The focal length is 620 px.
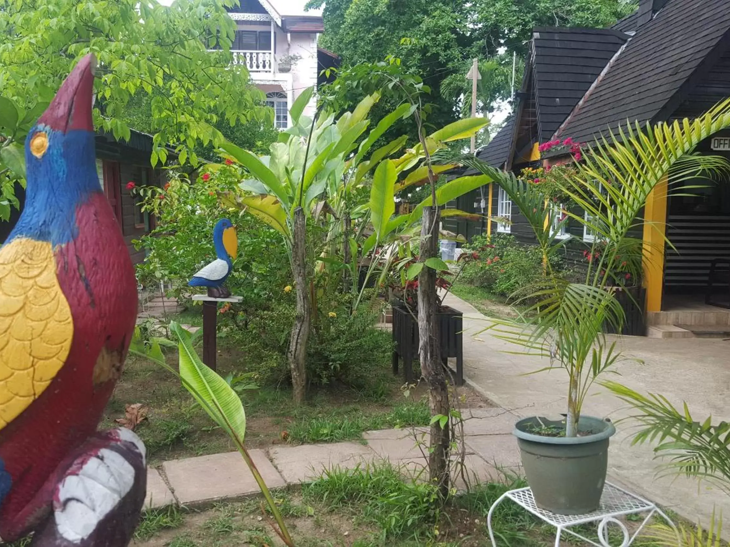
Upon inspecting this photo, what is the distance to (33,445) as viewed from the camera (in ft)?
5.11

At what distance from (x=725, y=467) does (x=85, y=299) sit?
2.16 metres

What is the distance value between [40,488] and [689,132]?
284cm

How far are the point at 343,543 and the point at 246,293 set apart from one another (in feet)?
9.42

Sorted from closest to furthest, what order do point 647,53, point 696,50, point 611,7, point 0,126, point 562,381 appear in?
point 0,126 < point 562,381 < point 696,50 < point 647,53 < point 611,7

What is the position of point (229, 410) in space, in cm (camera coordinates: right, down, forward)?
(-49, 49, 221)

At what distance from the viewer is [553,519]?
109 inches

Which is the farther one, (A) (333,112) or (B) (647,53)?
(B) (647,53)

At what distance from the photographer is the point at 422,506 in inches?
119

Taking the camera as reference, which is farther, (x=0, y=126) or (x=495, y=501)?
(x=495, y=501)

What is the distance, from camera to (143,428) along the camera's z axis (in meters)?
4.10

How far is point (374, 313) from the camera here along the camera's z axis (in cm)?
547

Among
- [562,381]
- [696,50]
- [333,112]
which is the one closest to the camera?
[333,112]

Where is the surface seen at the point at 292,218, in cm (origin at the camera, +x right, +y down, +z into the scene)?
(-57, -43, 485)

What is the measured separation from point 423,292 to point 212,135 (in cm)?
316

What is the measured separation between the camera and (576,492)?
281 cm

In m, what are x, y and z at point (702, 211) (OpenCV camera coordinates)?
(5.41, -1.00, 10.25)

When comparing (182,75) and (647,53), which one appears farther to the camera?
(647,53)

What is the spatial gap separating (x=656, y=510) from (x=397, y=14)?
2271 cm

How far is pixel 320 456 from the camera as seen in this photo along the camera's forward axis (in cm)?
381

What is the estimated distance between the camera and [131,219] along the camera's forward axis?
1334 centimetres

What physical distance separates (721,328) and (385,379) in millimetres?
5049

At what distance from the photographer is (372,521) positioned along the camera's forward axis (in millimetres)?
3090
